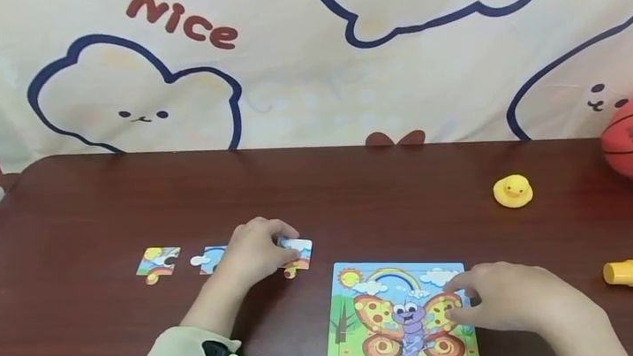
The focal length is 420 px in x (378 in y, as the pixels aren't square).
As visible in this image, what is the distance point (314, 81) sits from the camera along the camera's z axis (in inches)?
22.70

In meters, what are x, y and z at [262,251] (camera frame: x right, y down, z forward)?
(-0.053, 0.079, 0.405)

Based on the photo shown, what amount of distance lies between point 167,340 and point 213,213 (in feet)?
0.771

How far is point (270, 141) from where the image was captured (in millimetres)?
640

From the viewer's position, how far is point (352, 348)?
39.3 centimetres

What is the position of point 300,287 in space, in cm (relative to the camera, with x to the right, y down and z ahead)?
(-1.8, 13.4, 45.6)

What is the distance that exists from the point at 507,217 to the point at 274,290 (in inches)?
12.07

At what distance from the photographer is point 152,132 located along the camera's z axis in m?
0.618

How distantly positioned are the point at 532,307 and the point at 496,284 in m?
0.036

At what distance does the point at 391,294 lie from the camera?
43.7 centimetres

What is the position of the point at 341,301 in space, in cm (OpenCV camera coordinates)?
(2.6, 14.5, 43.5)

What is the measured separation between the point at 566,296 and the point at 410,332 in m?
0.168

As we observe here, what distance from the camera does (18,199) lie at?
592 millimetres

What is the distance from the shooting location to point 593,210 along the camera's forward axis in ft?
1.722

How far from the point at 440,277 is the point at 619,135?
294mm

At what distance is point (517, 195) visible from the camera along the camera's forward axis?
500mm

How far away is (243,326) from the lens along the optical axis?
0.432 m
